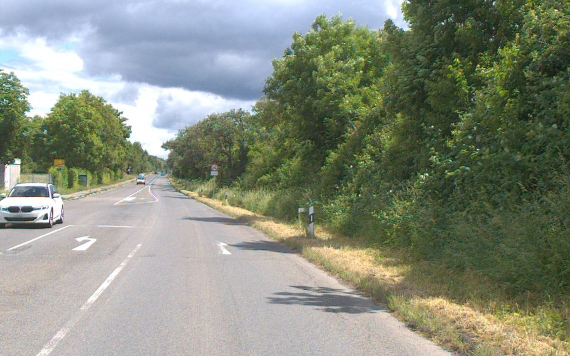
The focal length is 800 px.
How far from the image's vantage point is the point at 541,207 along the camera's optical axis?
39.7ft

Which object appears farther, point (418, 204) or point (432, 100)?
point (432, 100)

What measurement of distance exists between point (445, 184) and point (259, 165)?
4651cm

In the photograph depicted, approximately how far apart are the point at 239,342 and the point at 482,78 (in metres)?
13.2

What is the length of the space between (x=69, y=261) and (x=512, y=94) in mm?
8887

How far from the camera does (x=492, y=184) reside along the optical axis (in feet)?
47.3

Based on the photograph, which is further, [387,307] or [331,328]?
[387,307]

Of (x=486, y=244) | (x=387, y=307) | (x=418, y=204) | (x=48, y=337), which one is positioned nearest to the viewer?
(x=48, y=337)

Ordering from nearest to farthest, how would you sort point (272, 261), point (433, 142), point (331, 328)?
point (331, 328) → point (272, 261) → point (433, 142)

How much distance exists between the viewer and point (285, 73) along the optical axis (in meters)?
35.9

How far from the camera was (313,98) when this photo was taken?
34891 mm

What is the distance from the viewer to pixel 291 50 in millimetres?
37200

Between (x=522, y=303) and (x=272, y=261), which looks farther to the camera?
(x=272, y=261)

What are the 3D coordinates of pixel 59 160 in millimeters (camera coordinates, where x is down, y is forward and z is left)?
(-1650, 75471, 21636)

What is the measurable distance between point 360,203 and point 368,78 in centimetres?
1376

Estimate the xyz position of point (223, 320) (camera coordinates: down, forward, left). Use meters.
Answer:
(1.53, 9.00, 0.70)

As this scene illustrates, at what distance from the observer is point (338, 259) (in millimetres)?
15503

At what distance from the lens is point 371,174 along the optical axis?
26943 mm

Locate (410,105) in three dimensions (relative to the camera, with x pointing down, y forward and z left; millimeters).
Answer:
(-1913, 22355, -3440)

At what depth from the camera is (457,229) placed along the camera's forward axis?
48.1 feet

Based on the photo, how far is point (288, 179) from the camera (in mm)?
44170

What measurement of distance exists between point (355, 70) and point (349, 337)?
26398 mm

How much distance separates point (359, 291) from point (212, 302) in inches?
112
